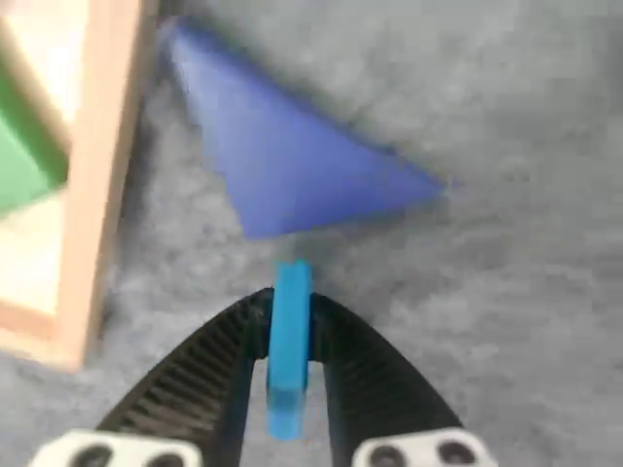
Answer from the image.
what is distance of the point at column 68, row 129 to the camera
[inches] 4 in
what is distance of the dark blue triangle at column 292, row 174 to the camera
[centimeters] 11 cm
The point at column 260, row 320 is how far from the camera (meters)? 0.11 m
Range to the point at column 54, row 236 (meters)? 0.12 m
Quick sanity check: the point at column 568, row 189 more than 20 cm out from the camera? No
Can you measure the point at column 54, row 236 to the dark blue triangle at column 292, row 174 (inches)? 3 in
